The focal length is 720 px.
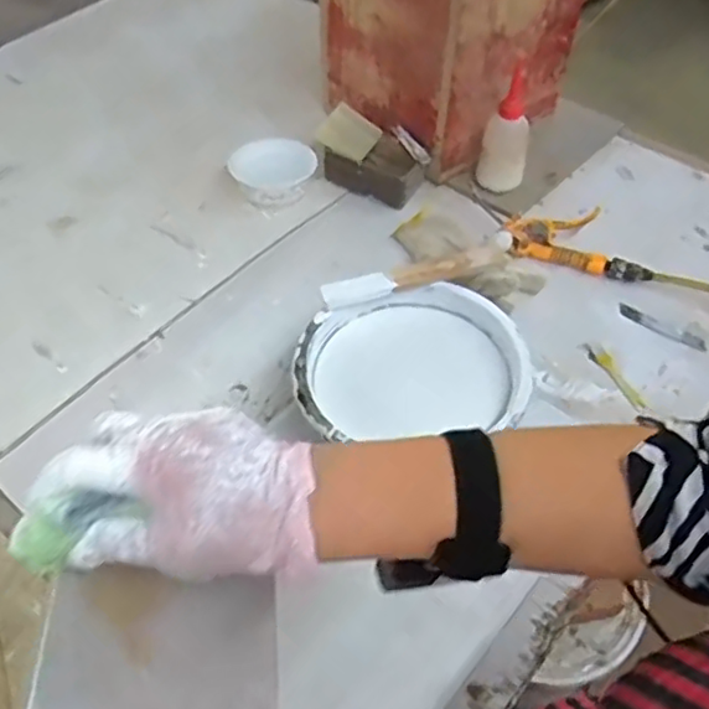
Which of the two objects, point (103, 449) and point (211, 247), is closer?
point (103, 449)

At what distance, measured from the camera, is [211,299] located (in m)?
0.854

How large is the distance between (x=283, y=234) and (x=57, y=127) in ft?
1.340

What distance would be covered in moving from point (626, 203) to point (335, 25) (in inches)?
18.24

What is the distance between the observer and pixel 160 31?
3.927ft

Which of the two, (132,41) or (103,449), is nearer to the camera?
(103,449)

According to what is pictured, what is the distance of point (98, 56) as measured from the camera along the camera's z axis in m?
1.145

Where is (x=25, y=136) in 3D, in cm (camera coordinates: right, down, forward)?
(-48.1, -31.8, 104.8)

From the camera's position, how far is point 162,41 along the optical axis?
3.854 feet

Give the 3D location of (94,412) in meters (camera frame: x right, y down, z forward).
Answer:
(-0.275, 0.061, 0.761)

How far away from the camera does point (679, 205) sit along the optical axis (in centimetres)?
96.6

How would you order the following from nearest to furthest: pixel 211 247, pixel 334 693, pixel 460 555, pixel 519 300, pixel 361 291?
pixel 460 555 → pixel 334 693 → pixel 361 291 → pixel 519 300 → pixel 211 247

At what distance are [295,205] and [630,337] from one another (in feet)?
1.509

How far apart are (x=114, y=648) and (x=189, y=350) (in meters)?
0.520

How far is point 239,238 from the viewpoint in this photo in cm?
91.9

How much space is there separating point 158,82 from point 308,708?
3.031 ft

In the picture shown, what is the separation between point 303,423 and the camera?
65.7 centimetres

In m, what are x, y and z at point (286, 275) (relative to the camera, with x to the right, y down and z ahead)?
(-0.083, -0.096, 0.876)

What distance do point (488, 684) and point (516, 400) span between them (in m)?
0.241

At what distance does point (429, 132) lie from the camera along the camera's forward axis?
952 millimetres

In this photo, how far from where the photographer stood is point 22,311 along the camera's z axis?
0.854 m

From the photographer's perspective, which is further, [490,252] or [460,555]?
[490,252]

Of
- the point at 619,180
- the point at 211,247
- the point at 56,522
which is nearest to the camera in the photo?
the point at 56,522
